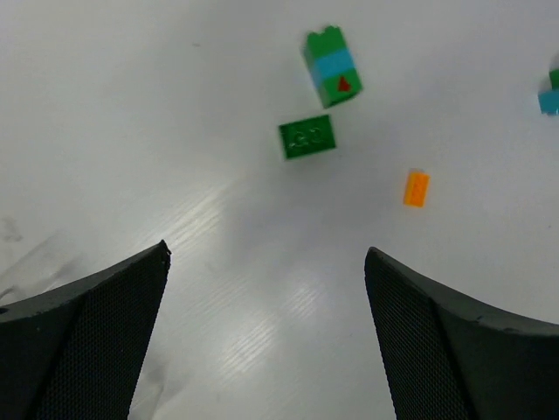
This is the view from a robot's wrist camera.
how far is the green brick near x=309, y=136 off the gripper centerline, left or right? Round it.
3 cm right
Estimate how far from the lens the green brick near x=309, y=136 is. Round it.
30 cm
What forward advance puts the fingertips level with the orange brick near x=417, y=179? Round it.
15 cm
Relative to my fingertips, how far to the side is the orange brick near x=417, y=179? Round it.
14 cm right
